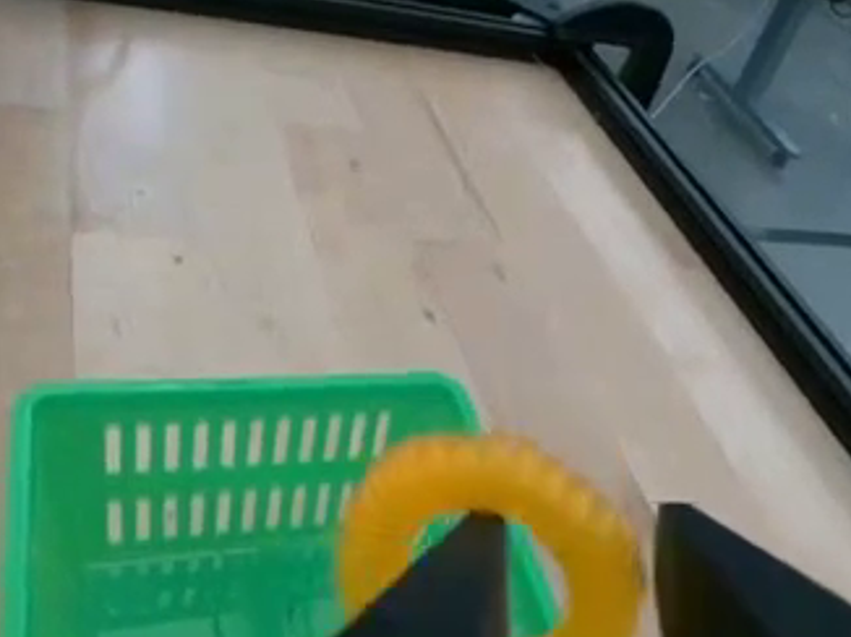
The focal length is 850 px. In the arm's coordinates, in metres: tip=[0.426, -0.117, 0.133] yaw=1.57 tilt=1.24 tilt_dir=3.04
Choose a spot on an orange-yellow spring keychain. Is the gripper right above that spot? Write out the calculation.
Orange-yellow spring keychain: at (442, 476)
Where the gripper would land: (580, 540)
Offset right in the image ≈ -0.020 m
Offset up in the image ≈ 0.002 m
Image right, in the arm's axes = (cos(yaw), sin(yaw)) = (cos(1.57), sin(1.57)) = (0.001, 1.000)
Image up, in the arm's axes = (-sin(yaw), cos(yaw)) = (-1.000, 0.001)
Move = offset right * image right + offset up * image up = -0.020 * (0.001, 1.000) + 0.002 * (-1.000, 0.001) = (-0.002, -0.020) m
New position = tip + move = (0.426, -0.117) + (-0.002, -0.020) = (0.424, -0.137) m
Distance to move = sqrt((-0.002)^2 + (-0.020)^2) = 0.02010 m
Lined up (within 0.02 m)? 0.02010 >= 0.02, so no
